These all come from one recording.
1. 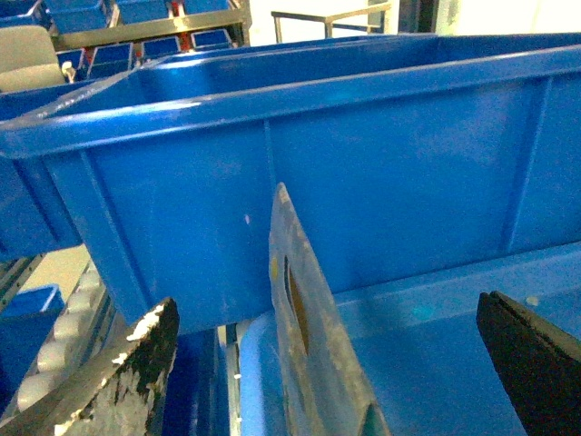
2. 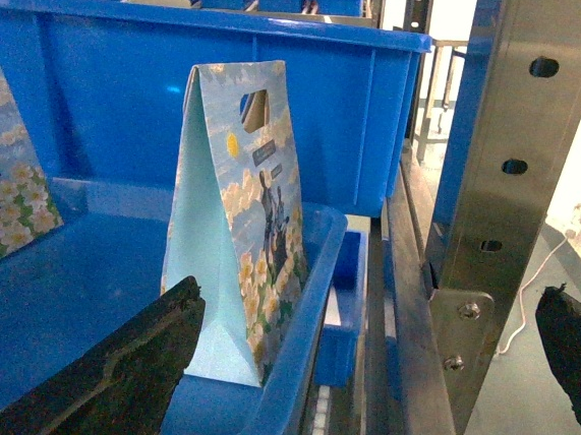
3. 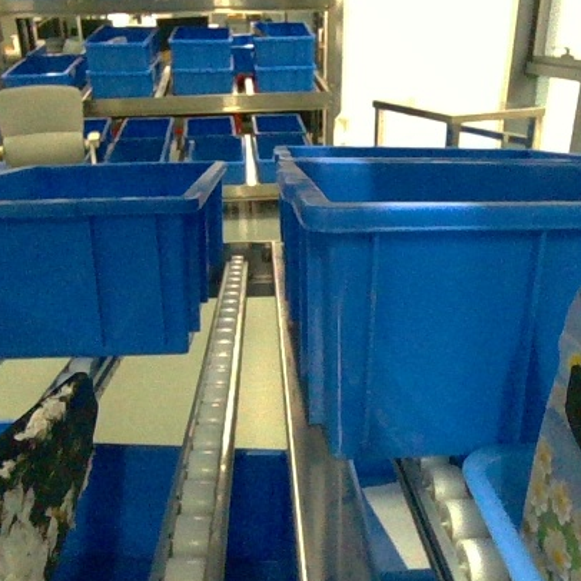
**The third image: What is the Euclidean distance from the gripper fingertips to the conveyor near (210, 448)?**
roughly 38.0 cm

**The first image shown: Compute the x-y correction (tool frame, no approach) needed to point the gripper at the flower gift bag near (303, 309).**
left 0.7 cm, down 1.3 cm

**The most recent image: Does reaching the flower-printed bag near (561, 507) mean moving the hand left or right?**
right

